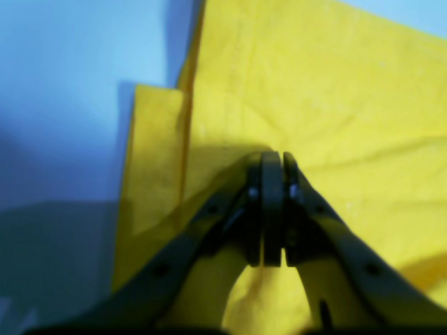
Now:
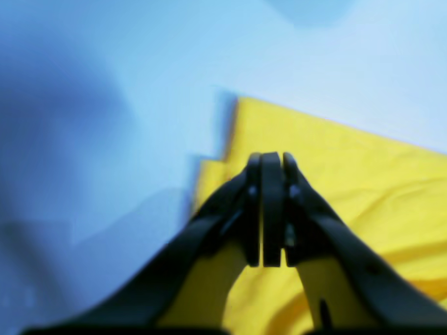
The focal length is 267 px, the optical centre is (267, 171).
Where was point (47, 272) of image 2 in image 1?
out of view
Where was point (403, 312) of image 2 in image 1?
on the gripper
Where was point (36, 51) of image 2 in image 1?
out of view
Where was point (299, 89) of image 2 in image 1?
out of view
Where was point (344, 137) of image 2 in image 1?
out of view
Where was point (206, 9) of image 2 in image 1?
out of view
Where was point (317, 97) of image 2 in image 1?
out of view
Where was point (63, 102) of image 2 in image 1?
out of view
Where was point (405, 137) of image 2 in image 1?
out of view
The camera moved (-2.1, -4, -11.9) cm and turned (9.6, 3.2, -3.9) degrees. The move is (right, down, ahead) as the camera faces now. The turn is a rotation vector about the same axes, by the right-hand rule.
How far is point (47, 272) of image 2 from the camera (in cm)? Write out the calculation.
Same point in image 1: out of view, so can't triangulate
Estimated depth: about 18.4 cm
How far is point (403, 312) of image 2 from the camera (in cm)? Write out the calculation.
Same point in image 1: it moves with the camera, so can't triangulate
Estimated depth: about 5.0 cm
